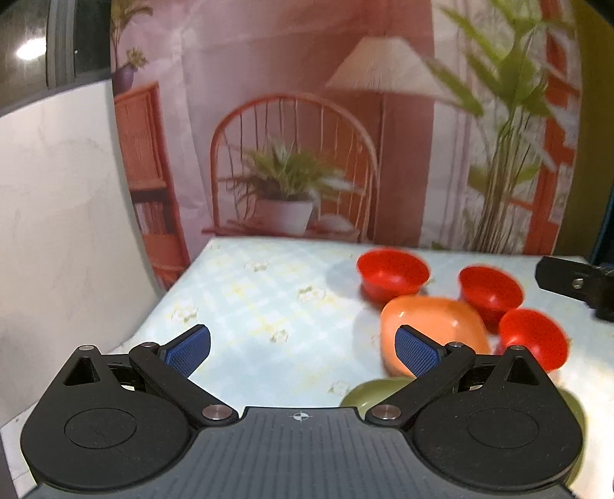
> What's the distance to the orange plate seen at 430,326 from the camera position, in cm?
Looks like 34.3 centimetres.
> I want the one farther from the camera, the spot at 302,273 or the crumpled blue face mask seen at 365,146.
I can't spot any crumpled blue face mask.
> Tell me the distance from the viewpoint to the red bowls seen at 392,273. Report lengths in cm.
43.7 centimetres or so.
